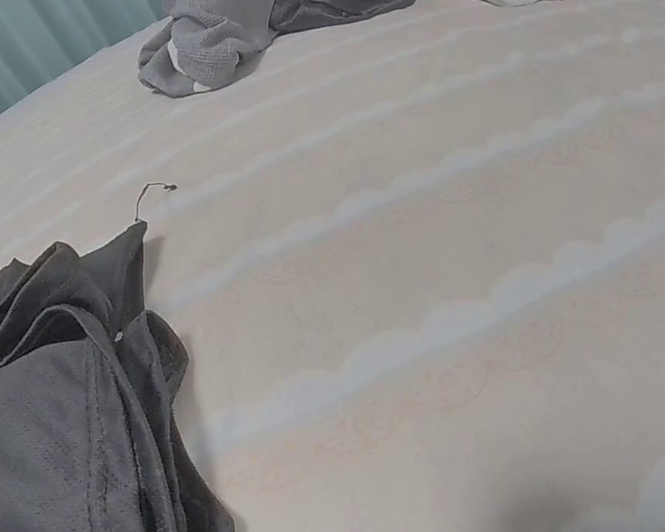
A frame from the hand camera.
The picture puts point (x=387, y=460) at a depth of 10.8 centimeters.
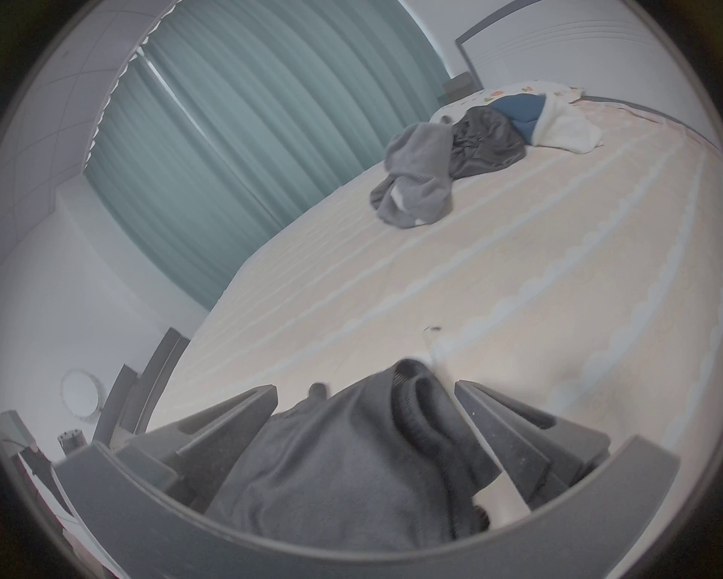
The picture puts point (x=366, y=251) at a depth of 31.4 centimeters.
